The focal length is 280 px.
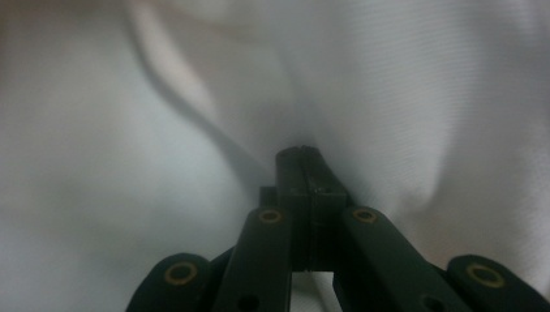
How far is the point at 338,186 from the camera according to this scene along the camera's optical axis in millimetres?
81

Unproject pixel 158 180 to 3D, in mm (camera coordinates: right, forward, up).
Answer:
(-47, 113, -10)

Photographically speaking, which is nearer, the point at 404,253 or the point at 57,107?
the point at 404,253

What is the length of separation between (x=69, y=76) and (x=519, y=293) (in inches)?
5.90

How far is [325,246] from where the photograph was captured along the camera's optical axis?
7.8 cm

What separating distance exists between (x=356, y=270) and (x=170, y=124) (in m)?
0.090

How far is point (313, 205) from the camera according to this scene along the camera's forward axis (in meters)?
0.077

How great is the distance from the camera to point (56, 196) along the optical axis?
0.104m

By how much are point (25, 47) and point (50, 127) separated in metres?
0.033

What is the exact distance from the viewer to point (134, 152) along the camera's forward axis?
11.3 cm

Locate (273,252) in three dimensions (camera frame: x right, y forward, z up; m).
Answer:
(0.000, 0.059, -0.020)

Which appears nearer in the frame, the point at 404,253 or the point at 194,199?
the point at 404,253

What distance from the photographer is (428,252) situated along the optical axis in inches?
4.72

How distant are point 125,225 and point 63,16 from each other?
87 mm

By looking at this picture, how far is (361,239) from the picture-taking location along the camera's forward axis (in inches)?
2.46

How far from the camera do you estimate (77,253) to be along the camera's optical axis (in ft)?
0.333

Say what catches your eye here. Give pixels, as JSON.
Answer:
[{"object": "white cloth", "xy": [421, 97]}]

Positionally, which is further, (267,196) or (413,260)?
(267,196)
